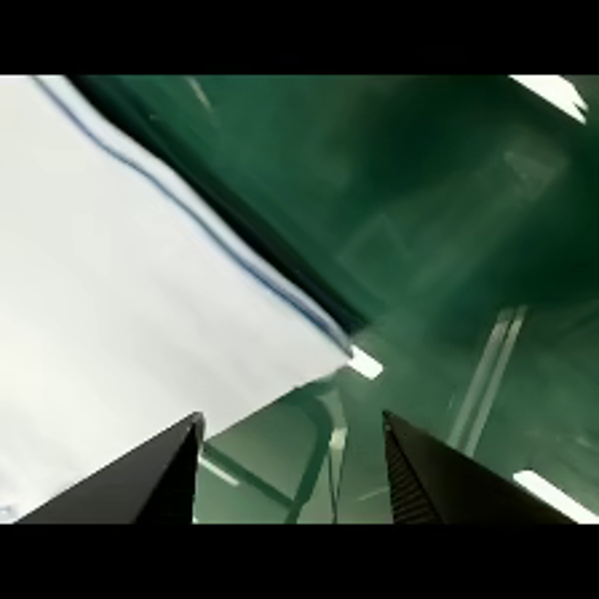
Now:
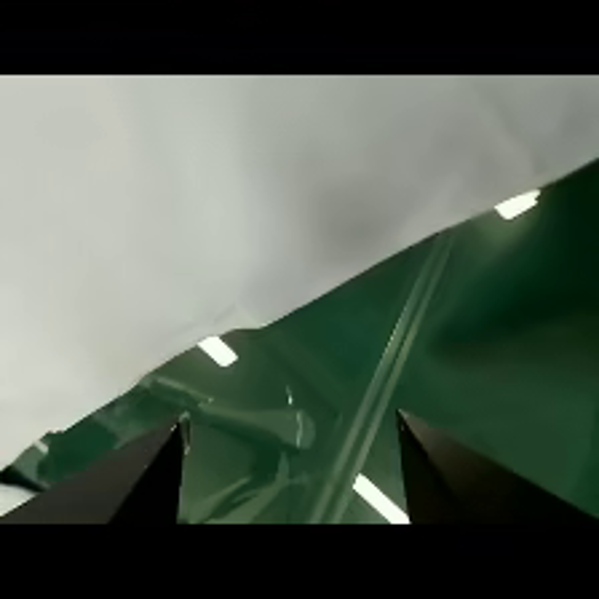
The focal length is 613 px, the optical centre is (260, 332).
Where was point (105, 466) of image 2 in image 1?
on the gripper
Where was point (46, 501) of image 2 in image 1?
on the gripper
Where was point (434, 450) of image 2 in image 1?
on the gripper
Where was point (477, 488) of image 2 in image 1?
on the gripper
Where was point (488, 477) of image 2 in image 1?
on the gripper
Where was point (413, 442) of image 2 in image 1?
on the gripper
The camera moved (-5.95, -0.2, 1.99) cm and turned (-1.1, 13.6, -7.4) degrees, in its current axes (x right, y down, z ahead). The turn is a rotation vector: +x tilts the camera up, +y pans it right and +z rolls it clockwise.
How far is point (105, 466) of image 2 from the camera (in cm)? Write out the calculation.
In image 1: it moves with the camera, so can't triangulate
Depth by eye ≈ 15.6 cm
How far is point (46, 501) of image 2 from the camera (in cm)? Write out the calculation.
In image 1: it moves with the camera, so can't triangulate
Depth by eye ≈ 13.8 cm
